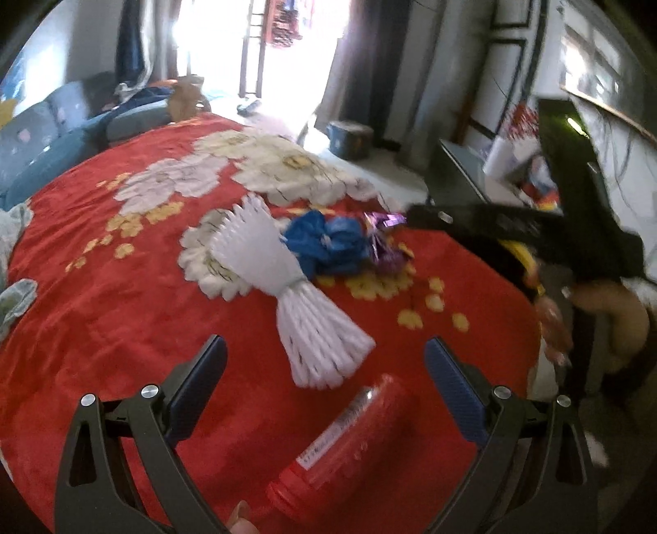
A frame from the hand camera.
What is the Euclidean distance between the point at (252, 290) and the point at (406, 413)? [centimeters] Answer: Somewhere around 13.5cm.
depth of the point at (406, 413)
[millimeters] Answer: Roughly 131mm from the viewpoint.
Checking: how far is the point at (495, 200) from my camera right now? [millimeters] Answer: The point at (495, 200) sits about 725mm away.
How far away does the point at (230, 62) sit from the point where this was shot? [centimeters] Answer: Close to 165.5cm.
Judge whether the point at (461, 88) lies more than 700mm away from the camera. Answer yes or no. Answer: yes
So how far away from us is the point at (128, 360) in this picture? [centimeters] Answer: It's about 12.2cm away.
